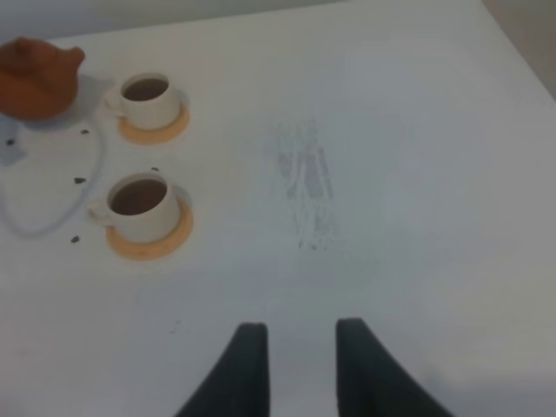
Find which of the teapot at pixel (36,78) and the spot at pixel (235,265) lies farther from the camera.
The teapot at pixel (36,78) is more distant.
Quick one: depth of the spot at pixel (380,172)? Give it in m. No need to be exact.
The spot at pixel (380,172) sits about 0.46 meters away.
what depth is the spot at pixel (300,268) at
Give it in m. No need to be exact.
0.40 meters, roughly.
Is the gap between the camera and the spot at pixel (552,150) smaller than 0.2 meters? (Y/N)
N
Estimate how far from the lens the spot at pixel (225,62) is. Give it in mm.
Somewhere near 598 millimeters.
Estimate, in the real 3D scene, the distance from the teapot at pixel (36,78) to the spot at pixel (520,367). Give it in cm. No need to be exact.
They're about 49 centimeters apart.
